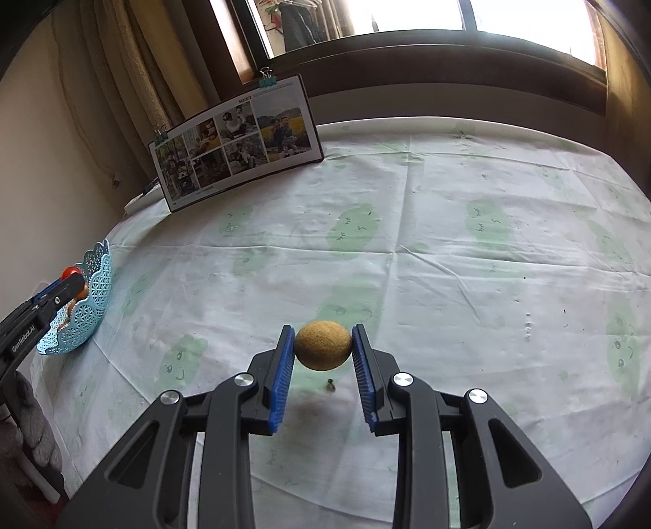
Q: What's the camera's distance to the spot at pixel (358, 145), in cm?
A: 35.0
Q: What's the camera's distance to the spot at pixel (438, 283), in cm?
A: 15.7
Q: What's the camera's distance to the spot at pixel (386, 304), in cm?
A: 15.9
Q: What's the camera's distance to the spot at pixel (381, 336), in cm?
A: 14.4
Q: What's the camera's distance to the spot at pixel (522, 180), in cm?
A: 20.6
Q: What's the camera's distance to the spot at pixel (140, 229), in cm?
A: 40.2
